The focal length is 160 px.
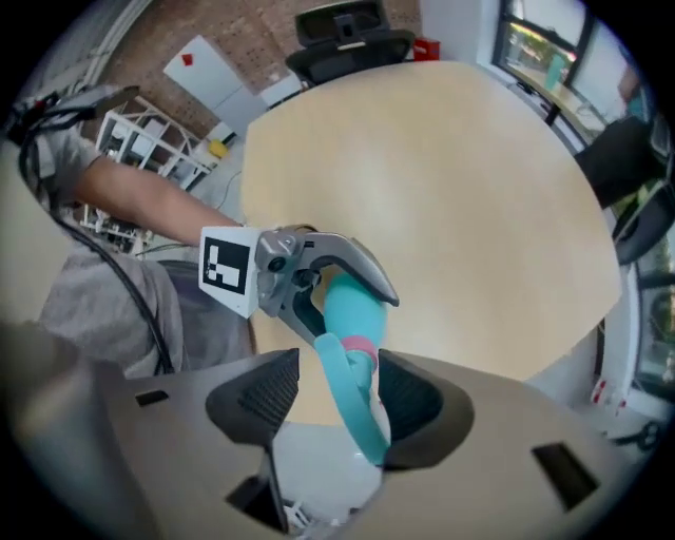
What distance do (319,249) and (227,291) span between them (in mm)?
112

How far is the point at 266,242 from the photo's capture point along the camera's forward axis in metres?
0.150

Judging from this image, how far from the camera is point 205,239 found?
5.50 inches

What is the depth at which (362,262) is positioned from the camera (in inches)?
6.06

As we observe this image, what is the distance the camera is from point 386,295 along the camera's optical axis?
150 millimetres

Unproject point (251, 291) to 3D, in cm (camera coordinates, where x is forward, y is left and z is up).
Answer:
(16.1, 9.2, -1.9)

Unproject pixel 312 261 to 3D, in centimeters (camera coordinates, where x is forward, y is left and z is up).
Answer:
(16.9, 2.5, 1.4)

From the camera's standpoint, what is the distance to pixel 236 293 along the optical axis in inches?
6.18

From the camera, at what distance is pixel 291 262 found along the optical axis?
0.164 metres

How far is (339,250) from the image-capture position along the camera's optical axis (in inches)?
6.25

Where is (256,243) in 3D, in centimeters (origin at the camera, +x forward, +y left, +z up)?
(14.8, 7.9, 3.1)

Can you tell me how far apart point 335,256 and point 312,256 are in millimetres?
26

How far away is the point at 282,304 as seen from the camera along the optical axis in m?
0.186

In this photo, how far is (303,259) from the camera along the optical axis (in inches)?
6.70
